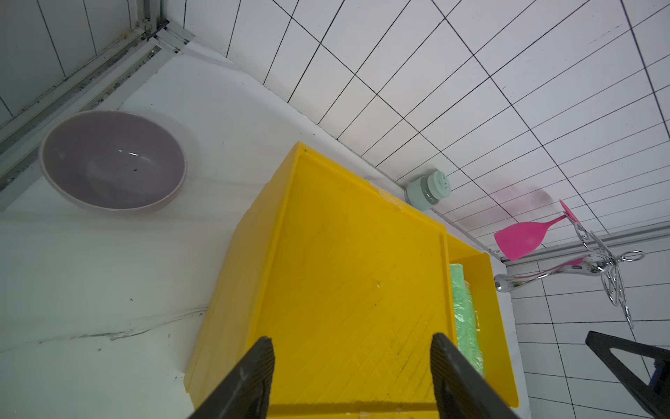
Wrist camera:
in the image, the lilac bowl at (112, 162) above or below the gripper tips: above
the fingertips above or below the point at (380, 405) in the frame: above
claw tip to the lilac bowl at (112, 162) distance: 35.8 centimetres
